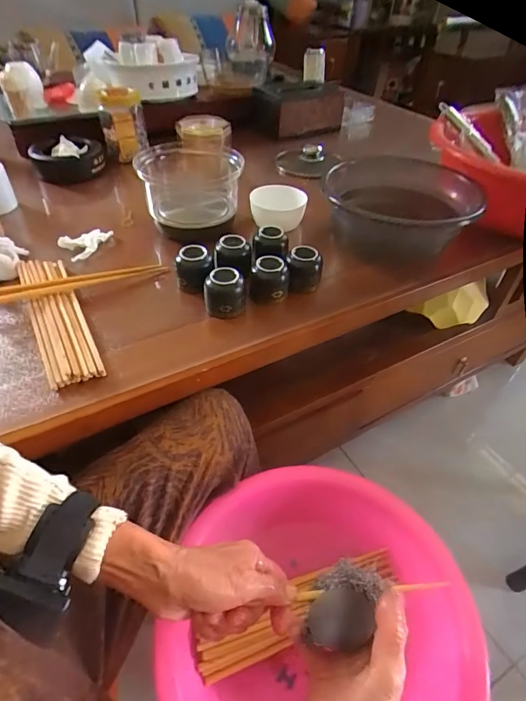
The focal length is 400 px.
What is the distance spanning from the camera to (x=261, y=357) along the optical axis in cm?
49.5

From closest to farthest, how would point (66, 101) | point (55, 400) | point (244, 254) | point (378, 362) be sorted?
point (55, 400) → point (244, 254) → point (378, 362) → point (66, 101)

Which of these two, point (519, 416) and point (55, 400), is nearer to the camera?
point (55, 400)

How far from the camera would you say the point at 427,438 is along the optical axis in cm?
95.9

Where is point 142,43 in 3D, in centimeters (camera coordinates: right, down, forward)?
(-26.8, -68.5, 89.6)

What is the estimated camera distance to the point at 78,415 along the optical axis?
411mm

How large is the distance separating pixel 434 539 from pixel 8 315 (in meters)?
0.582

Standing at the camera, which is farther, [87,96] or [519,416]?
[519,416]

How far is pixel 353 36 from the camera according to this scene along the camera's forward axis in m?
2.282

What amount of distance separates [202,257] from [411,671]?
1.743 ft

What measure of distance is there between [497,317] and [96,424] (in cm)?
80.8

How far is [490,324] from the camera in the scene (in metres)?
0.861

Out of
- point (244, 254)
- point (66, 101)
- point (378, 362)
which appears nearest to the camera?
point (244, 254)

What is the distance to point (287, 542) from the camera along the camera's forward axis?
0.521 metres

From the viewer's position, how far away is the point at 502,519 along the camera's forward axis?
0.846 metres

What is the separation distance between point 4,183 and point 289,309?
1.744 feet

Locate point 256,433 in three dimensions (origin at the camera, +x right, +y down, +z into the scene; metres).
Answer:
(-0.010, 0.137, 0.661)

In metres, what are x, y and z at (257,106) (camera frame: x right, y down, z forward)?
(-0.013, -0.596, 0.980)

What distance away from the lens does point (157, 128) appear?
3.228ft

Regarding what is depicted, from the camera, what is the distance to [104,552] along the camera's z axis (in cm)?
29.1

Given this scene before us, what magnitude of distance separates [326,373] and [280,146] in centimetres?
65.5

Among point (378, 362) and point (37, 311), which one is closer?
point (37, 311)

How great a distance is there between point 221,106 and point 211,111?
2.6 centimetres
